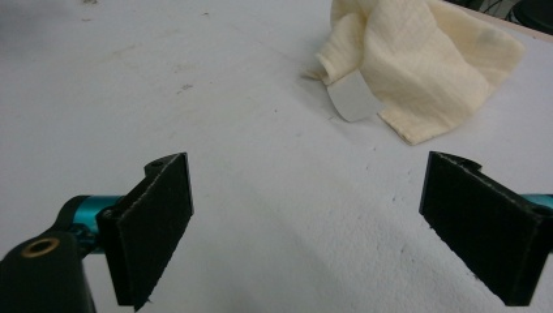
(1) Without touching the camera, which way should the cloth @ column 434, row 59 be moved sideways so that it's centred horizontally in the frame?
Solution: left
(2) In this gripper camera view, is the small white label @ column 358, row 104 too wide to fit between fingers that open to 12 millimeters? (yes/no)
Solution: yes
